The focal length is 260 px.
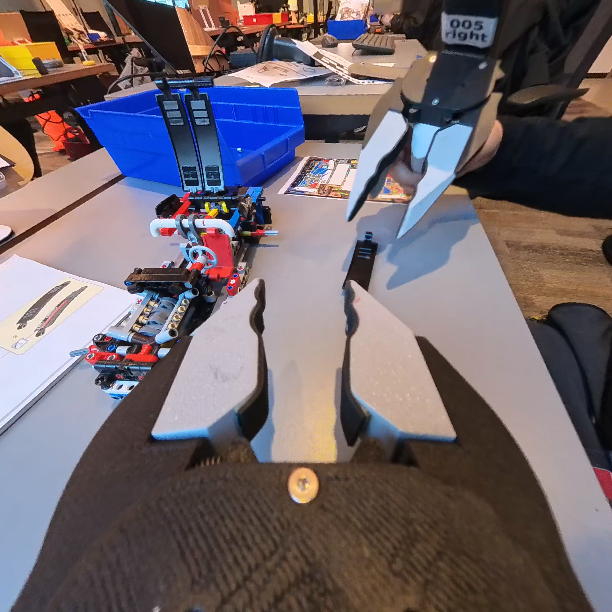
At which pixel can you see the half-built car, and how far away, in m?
(195, 274), 0.200 m

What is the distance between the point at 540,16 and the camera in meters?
0.70

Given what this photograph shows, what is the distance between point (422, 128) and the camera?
0.23 m

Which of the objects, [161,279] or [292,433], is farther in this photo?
[161,279]

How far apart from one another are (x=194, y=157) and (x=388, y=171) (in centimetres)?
20.2

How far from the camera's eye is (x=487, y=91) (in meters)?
0.20

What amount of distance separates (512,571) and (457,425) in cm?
2.7

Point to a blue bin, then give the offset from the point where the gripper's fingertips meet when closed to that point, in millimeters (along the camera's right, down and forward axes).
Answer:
[265,126], offset (-77, -325, 333)

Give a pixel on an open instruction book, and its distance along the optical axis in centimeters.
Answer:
(40,317), 24.1 centimeters

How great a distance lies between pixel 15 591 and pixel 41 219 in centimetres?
44.2

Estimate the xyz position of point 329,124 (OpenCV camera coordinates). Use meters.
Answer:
(0.050, -0.386, 0.545)

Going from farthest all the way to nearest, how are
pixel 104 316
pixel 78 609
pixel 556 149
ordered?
pixel 556 149 > pixel 104 316 > pixel 78 609

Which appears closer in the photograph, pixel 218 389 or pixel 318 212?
pixel 218 389

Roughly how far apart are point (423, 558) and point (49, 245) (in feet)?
1.52

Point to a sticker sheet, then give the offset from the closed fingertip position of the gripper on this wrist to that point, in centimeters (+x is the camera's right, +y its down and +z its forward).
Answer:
[328, 178], offset (3.7, -19.7, 27.6)

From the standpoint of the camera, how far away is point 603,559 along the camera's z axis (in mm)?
122

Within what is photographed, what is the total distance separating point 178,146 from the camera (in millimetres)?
263

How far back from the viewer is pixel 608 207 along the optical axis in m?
0.29

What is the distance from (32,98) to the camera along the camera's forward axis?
139.0 cm

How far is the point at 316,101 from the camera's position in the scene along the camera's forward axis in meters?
0.50

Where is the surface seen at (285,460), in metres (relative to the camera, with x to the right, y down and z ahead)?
(-0.013, 0.094, 0.156)
